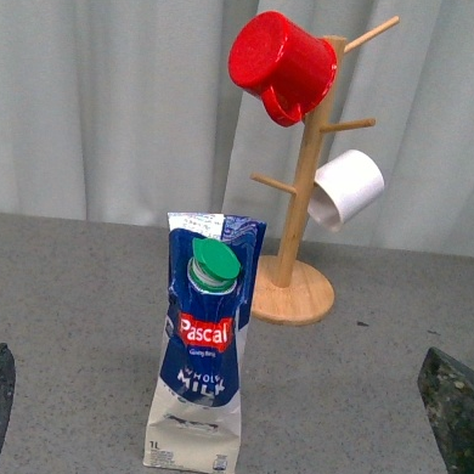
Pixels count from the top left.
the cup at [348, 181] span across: 6.2cm
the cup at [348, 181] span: 8.7cm
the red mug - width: 9.2cm
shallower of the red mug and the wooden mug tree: The red mug
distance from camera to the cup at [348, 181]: 51.6cm
